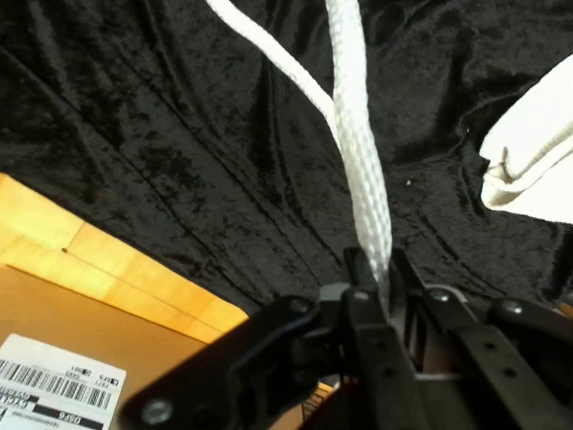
Less than 0.1 m between the lens and the spot at pixel (539, 396)? (Y/N) Y
what is distance of the spot at pixel (322, 21) to the camera
In metres, please. ~0.356 m
Which object has the greater depth, the spot at pixel (70, 261) or the spot at pixel (379, 380)? the spot at pixel (70, 261)
What's the as-the-crow-flies distance from the spot at pixel (473, 249) to the spot at pixel (495, 112), in metres? ~0.147 m
depth check: the spot at pixel (495, 112) vs the spot at pixel (473, 249), which is farther the spot at pixel (473, 249)
